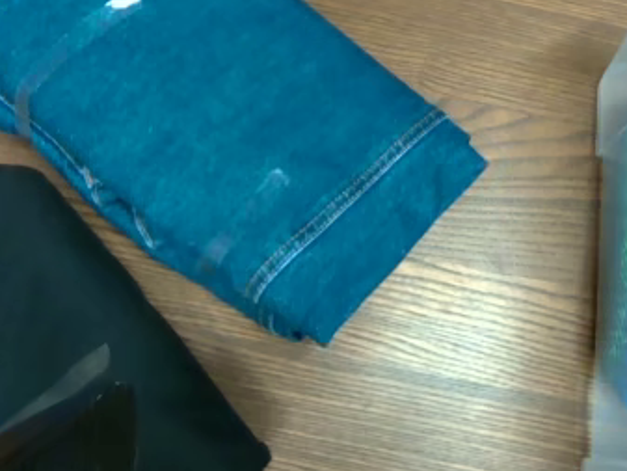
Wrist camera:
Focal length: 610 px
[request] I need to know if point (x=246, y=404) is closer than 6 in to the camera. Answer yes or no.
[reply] No.
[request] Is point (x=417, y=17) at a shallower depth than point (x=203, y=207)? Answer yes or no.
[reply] No.
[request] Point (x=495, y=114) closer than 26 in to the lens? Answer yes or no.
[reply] Yes.
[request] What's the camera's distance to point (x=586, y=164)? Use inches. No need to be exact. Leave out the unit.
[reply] 16
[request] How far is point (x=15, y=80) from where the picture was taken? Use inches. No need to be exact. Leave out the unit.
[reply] 15
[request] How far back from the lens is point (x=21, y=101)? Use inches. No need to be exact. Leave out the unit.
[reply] 15
